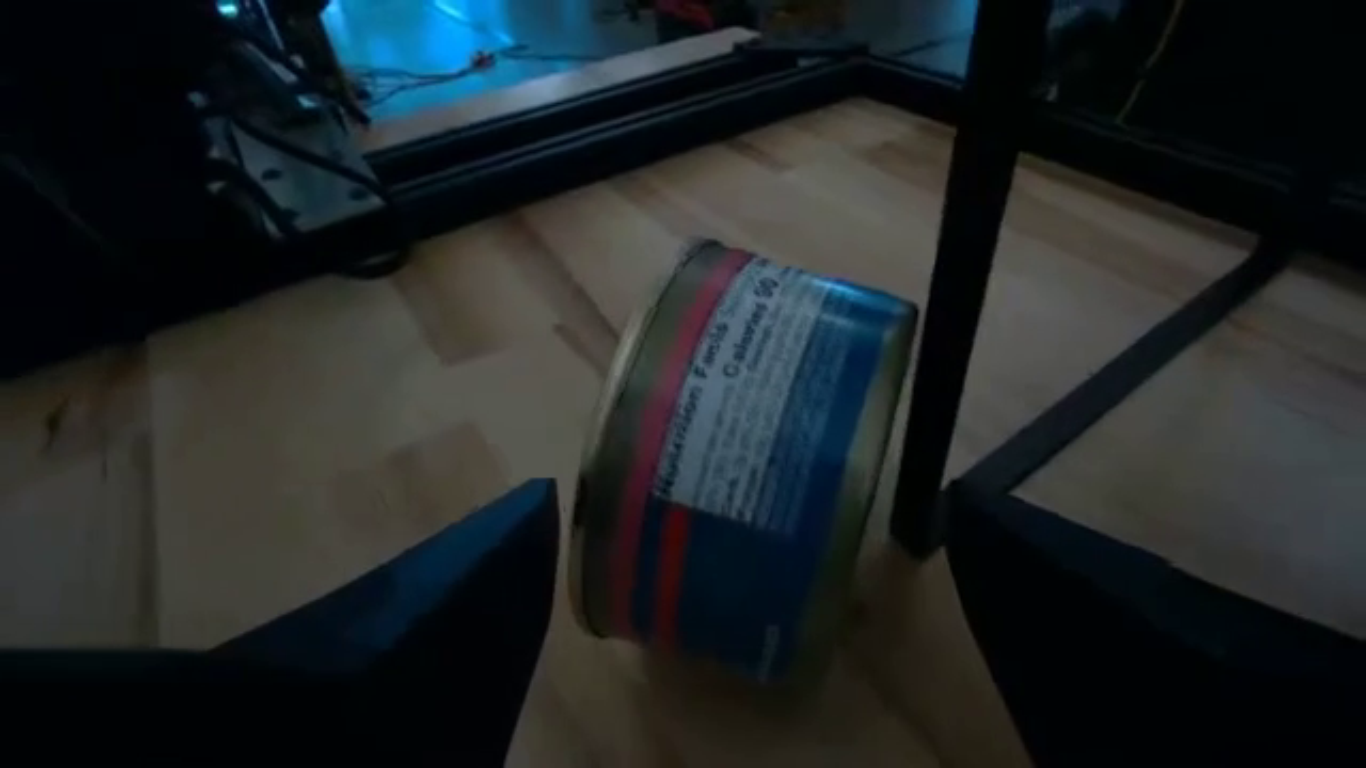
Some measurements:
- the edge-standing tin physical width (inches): 1.8
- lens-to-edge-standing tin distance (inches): 4.3
